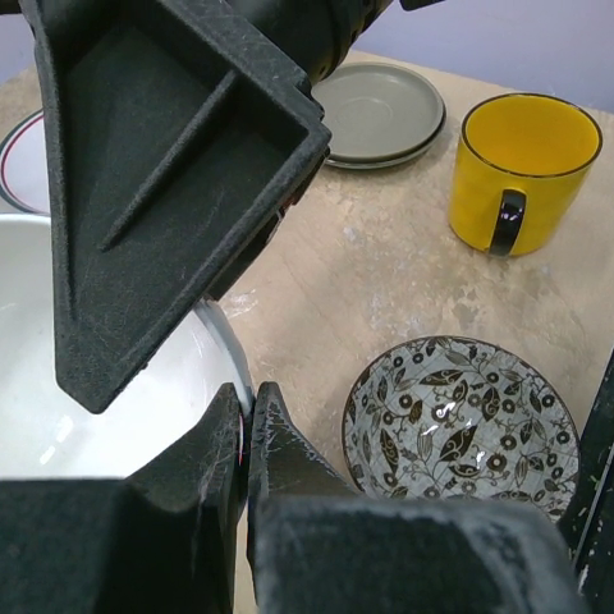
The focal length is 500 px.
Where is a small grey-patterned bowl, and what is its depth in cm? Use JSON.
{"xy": [450, 416], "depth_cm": 30.5}
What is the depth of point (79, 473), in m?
0.163
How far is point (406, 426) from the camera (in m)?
0.304
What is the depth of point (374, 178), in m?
0.444
